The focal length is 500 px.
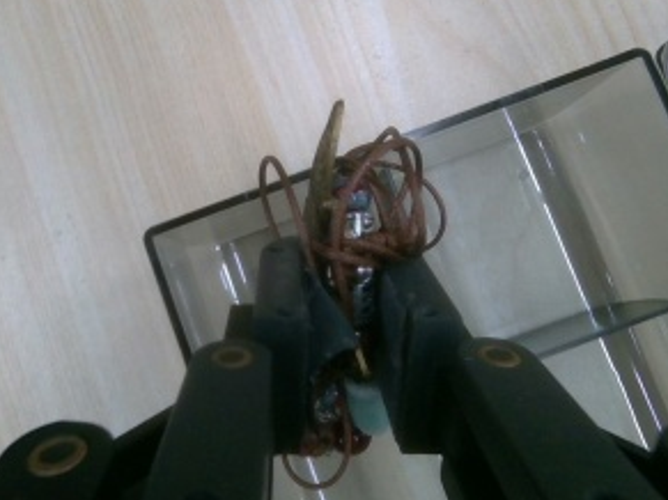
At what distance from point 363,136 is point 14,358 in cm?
13.3

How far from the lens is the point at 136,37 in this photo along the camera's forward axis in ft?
0.514

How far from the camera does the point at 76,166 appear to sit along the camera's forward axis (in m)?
0.154

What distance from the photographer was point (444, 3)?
0.530 ft

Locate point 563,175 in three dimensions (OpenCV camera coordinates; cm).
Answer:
(7.1, -2.3, 16.1)

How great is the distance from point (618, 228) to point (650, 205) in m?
0.012

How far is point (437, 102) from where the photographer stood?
0.160 metres

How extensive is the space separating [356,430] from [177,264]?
0.087m

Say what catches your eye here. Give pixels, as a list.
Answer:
- tangled brown cord necklace [359,212]
- clear plastic compartment box [547,244]

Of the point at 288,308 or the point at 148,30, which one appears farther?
the point at 148,30

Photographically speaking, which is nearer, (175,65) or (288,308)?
(288,308)

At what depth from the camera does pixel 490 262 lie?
16.0 centimetres

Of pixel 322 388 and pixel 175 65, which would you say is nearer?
pixel 322 388

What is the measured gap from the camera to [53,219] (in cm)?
15.4

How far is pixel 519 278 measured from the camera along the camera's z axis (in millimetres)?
160

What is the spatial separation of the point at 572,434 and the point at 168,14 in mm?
161

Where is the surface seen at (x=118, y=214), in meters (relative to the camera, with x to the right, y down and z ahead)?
(-0.070, -0.011, 0.155)

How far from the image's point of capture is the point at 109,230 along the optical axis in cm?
15.4
